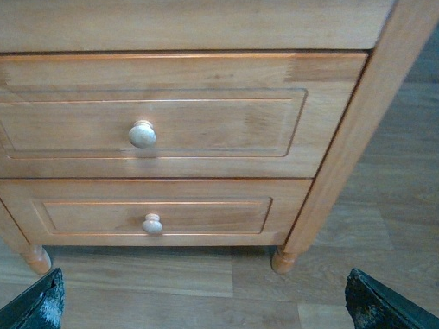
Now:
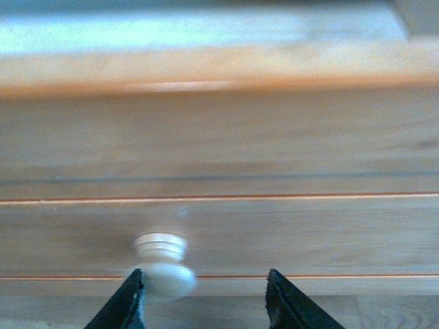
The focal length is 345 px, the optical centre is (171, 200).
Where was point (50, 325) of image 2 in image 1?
out of view
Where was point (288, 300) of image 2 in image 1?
on the gripper
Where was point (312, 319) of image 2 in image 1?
on the gripper
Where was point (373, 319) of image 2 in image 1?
out of view
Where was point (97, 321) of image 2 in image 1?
on the gripper
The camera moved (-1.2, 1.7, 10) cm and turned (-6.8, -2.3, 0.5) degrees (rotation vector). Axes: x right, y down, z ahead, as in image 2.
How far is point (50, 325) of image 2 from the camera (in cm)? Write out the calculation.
Same point in image 1: out of view, so can't triangulate
Depth ≈ 43.1 cm
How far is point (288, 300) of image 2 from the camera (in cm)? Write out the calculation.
Same point in image 1: it moves with the camera, so can't triangulate
Depth ≈ 8.3 cm
